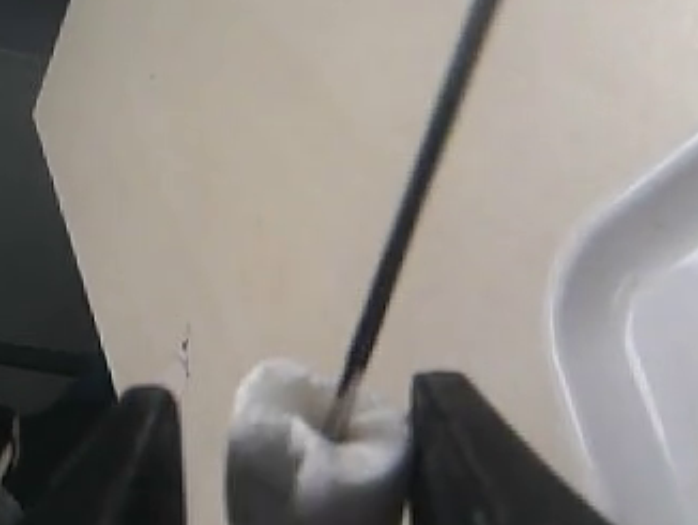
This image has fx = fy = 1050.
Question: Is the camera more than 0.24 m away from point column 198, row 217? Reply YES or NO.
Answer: YES

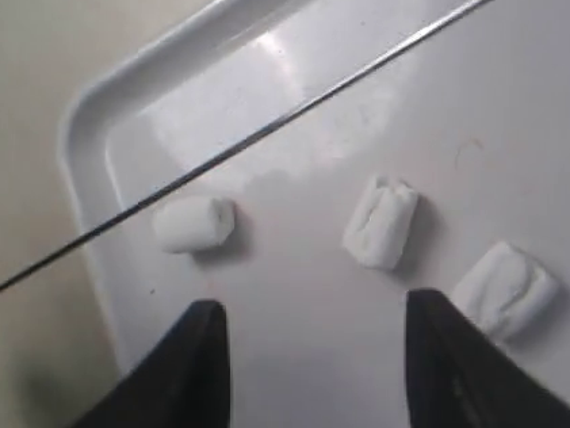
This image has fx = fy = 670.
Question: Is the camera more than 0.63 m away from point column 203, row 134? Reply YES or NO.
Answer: NO

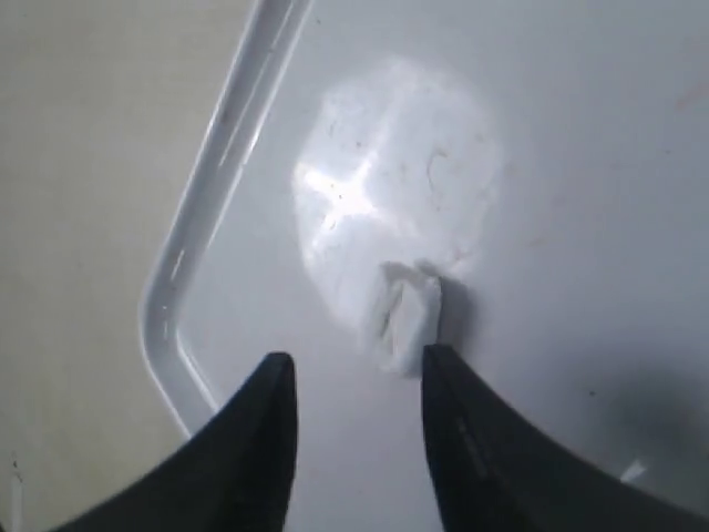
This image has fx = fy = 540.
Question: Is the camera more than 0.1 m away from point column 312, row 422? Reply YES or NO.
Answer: YES

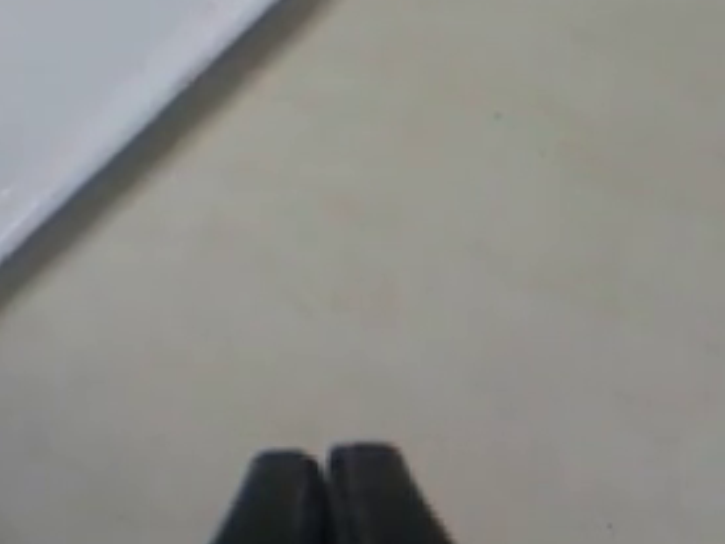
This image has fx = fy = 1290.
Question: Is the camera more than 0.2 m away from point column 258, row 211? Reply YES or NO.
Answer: YES

